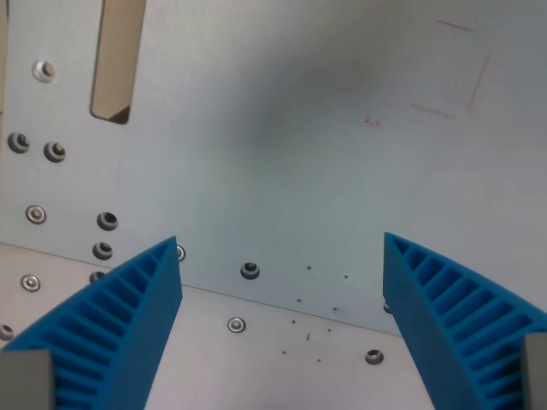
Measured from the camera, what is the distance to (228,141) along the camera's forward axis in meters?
0.44

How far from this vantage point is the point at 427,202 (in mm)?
460

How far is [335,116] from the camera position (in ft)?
1.41

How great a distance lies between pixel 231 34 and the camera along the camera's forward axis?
0.41 meters

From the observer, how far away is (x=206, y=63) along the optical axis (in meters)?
0.41

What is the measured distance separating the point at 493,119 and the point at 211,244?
0.27 m

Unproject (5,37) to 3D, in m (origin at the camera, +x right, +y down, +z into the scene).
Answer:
(-0.210, -0.141, 0.408)

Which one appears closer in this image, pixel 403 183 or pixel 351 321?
pixel 403 183

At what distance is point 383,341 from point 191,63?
12.49 inches

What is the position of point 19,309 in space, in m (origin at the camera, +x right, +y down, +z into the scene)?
(-0.245, 0.089, 0.502)

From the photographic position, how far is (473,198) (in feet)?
1.50

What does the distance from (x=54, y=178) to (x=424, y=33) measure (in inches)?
12.94

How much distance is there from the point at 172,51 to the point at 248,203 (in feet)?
0.46

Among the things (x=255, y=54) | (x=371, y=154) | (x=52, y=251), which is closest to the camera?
(x=255, y=54)

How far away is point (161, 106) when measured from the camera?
42.8cm

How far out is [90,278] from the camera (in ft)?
1.60

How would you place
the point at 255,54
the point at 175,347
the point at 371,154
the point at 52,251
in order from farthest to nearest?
the point at 175,347, the point at 52,251, the point at 371,154, the point at 255,54

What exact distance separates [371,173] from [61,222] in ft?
0.91

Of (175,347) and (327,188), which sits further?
(175,347)

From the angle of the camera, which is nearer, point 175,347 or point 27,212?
point 27,212

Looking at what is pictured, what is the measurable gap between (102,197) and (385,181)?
24.8 cm

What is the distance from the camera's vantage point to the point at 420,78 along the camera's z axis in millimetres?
419

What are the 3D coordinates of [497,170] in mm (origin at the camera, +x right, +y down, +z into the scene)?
(191, -40, 449)
